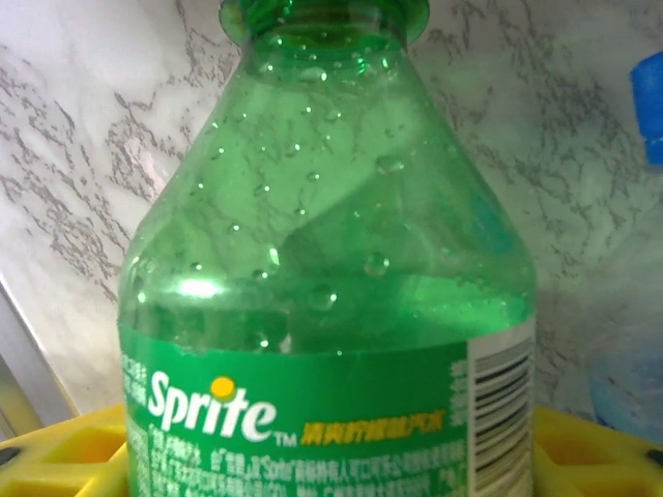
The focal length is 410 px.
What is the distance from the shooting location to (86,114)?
9.0cm

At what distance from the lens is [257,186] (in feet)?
0.188

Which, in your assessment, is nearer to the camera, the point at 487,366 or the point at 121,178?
the point at 487,366

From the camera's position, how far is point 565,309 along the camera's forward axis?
3.86 inches

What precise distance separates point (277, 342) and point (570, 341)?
0.084 meters

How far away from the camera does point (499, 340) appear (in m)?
0.052

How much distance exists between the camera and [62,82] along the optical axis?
0.291 feet

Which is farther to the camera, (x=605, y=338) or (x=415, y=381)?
(x=605, y=338)

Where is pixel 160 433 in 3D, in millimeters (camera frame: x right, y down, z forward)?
(-22, 23, 51)

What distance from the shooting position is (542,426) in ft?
0.235

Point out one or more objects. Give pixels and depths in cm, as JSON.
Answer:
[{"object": "green Sprite bottle", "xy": [332, 311], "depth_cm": 4.9}]

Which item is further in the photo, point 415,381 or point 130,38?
point 130,38

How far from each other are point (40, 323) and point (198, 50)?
74mm

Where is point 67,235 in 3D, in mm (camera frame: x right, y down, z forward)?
(-61, -4, 94)

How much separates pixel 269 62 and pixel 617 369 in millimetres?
107

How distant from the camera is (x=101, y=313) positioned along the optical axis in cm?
9.6

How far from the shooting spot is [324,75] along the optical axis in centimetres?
6.7
